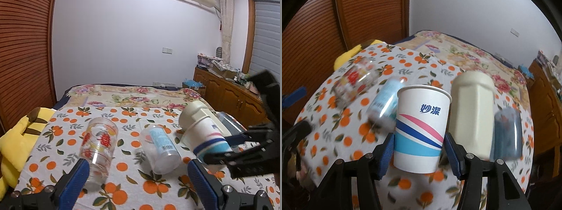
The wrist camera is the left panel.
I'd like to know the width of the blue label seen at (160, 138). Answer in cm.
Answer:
Around 3.0 centimetres
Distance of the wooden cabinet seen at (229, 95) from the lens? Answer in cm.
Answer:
Around 145.5 centimetres
